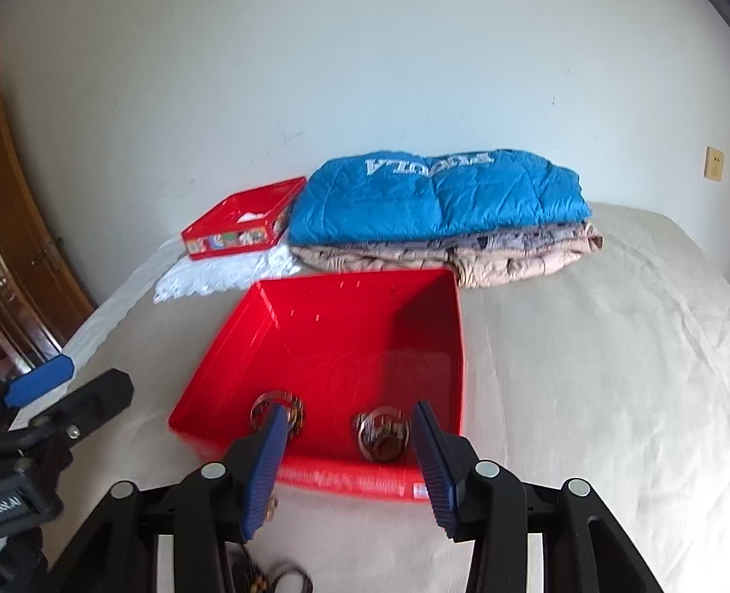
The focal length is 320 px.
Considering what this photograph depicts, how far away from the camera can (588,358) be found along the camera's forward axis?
289 mm

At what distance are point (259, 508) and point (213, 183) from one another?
89.8cm

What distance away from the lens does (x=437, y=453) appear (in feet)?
0.258

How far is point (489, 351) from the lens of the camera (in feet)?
1.074

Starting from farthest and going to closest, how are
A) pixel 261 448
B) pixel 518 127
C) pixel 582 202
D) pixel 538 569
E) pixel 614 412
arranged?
1. pixel 518 127
2. pixel 582 202
3. pixel 614 412
4. pixel 538 569
5. pixel 261 448

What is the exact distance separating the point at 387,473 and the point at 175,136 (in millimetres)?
946

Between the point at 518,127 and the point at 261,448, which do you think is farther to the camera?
the point at 518,127

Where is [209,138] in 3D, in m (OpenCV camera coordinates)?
(-0.399, -0.428, 0.707)

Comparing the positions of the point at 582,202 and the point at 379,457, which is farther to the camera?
the point at 582,202

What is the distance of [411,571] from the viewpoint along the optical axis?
0.170 m

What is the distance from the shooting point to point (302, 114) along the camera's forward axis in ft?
2.122

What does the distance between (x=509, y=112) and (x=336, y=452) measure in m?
0.697

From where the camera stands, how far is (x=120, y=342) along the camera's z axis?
48.0cm

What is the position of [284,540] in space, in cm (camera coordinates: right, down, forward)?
(-6.4, 19.7, 20.1)

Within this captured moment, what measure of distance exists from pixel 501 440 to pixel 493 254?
0.871 ft

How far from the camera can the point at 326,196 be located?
513 millimetres

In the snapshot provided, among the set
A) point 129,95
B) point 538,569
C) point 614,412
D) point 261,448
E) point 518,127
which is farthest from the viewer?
point 129,95

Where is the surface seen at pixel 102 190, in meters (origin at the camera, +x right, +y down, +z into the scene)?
(-0.952, -0.421, 0.847)

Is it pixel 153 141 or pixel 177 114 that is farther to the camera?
pixel 153 141

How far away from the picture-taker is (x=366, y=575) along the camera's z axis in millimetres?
172

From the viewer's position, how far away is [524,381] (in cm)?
28.8

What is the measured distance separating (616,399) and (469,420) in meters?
0.163

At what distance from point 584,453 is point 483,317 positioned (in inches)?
7.92
